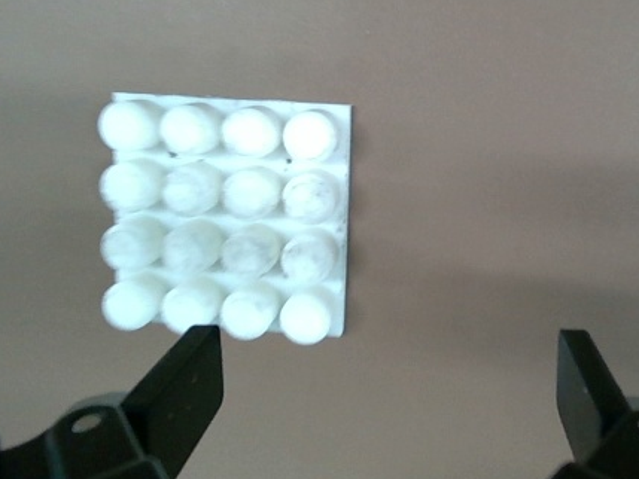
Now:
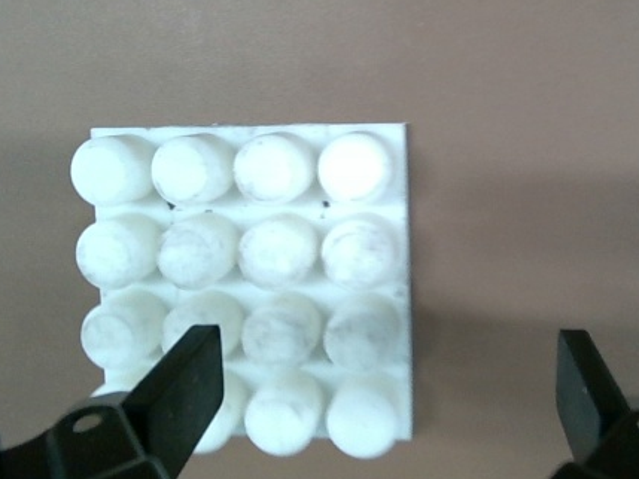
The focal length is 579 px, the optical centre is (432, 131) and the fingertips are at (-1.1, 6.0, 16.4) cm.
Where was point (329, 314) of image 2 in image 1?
[286, 240]
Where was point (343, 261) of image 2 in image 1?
[297, 202]
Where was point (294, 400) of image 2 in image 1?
[257, 300]
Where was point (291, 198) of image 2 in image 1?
[263, 155]
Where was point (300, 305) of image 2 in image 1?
[265, 233]
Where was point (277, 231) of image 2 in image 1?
[252, 178]
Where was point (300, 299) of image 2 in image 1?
[265, 229]
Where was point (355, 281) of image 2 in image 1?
[305, 218]
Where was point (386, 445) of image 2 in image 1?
[322, 338]
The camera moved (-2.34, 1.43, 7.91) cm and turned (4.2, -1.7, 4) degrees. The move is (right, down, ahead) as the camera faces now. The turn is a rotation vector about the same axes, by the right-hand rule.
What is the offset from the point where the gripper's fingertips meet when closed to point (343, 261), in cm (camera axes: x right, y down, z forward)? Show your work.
Same point in image 1: (297, 202)
Lens distortion: small
With the camera's turn undone = (297, 202) rotated by (-4.2, 1.7, -4) degrees = (320, 254)
Parallax in x = 320 - 343 = -23 px
Pixels from centre = 320 - 432 = -112 px
Depth = (focal length × move right - pixels from centre × move ahead) / parallax = (579 × (-2.34) - (-112) × 7.91) / (-23) = (-1354.86 - (-885.92)) / (-23) = -468.94 / (-23) = 20.4 cm
Right of the camera = (x - centre x) × depth / focal length = (343 - 432) × 20.4 / 579 = -3.1 cm
Down from the camera = (y - centre y) × depth / focal length = (261 - 131) × 20.4 / 579 = 4.6 cm
From the fingertips = (right, down, depth) - fingertips = (-3.1, 4.6, 20.4) - (-1.1, 6.0, 16.4) = (-2.0, -1.4, 4.0) cm
Would closing now pinch that exact spot? no
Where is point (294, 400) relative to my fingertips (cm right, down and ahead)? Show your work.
Same point in image 1: (257, 300)
Lens distortion: small
With the camera's turn undone = (257, 300) rotated by (-4.2, 1.7, -4) degrees = (285, 357)
Parallax in y = 357 - 400 = -43 px
Pixels from centre = 357 - 131 = 226 px
Depth = (focal length × move down - pixels from centre × move ahead) / parallax = (579 × 1.43 - 226 × 7.91) / (-43) = (827.97 - 1787.66) / (-43) = -959.69 / (-43) = 22.3 cm
Right of the camera = (x - centre x) × depth / focal length = (294 - 432) × 22.3 / 579 = -5.3 cm
Down from the camera = (y - centre y) × depth / focal length = (400 - 131) × 22.3 / 579 = 10.4 cm
From the fingertips = (right, down, depth) - fingertips = (-5.3, 10.4, 22.3) - (-1.1, 6.0, 16.4) = (-4.2, 4.4, 5.9) cm
Would closing now pinch that exact spot? no
